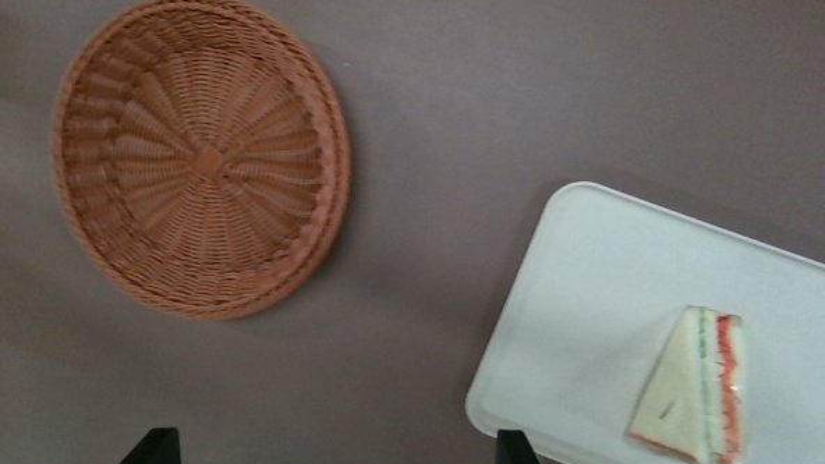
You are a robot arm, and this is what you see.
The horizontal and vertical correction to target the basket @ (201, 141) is 16.4 centimeters left and 10.9 centimeters up.
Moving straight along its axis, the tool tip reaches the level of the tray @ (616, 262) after 34.1 centimeters.
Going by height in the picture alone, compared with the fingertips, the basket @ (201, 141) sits higher.
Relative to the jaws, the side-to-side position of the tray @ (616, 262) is 23.2 centimeters right.
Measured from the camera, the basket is 52.9 centimeters away.
